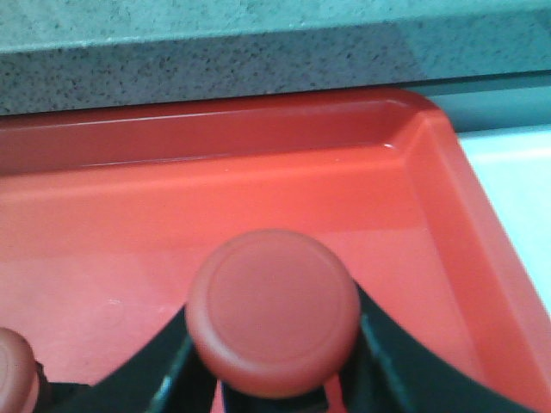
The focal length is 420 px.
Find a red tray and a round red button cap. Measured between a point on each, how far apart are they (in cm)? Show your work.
Red tray: pixel (360, 169), depth ≈ 26.5 cm
Round red button cap: pixel (272, 309), depth ≈ 8.2 cm
Gap in the image plane ≈ 6.7 cm
Depth gap = 26.5 - 8.2 = 18.3 cm
Total distance = √(gap in the image plane² + depth gap²) = √(6.7² + 18.3²) = 19.5 cm
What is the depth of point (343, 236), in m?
0.23
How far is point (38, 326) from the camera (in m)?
0.21
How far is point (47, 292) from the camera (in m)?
0.22
